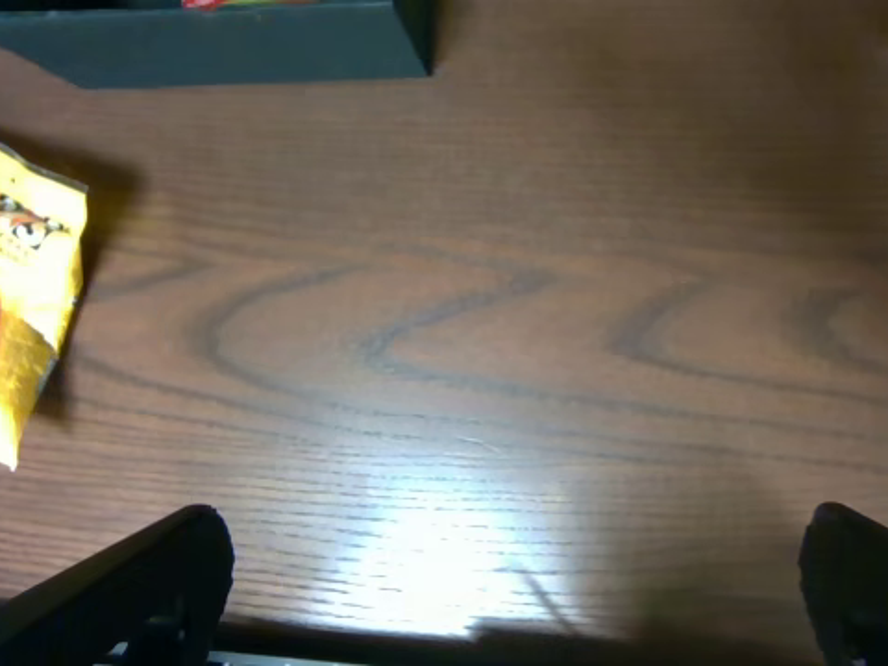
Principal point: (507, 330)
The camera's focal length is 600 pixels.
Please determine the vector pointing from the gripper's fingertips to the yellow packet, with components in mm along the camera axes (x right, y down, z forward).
(-265, -100, 216)
